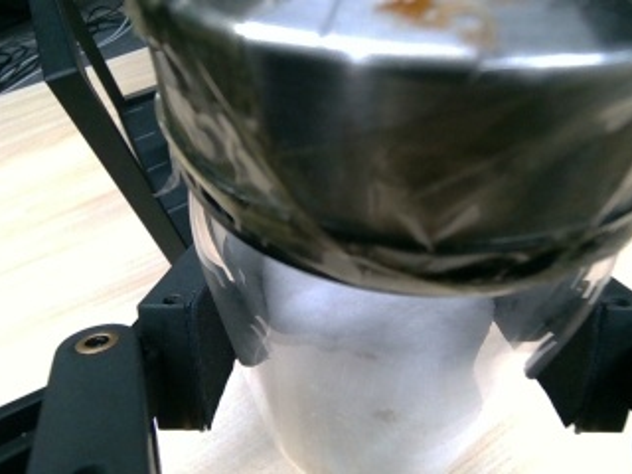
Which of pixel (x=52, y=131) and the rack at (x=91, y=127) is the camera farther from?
pixel (x=52, y=131)
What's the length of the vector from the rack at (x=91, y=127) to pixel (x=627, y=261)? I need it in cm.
29.3 cm
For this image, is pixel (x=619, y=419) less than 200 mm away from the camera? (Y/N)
Y
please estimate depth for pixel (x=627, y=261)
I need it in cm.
25.2 cm
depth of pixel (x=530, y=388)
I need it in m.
0.207 m
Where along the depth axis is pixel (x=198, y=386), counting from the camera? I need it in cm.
7.6 cm
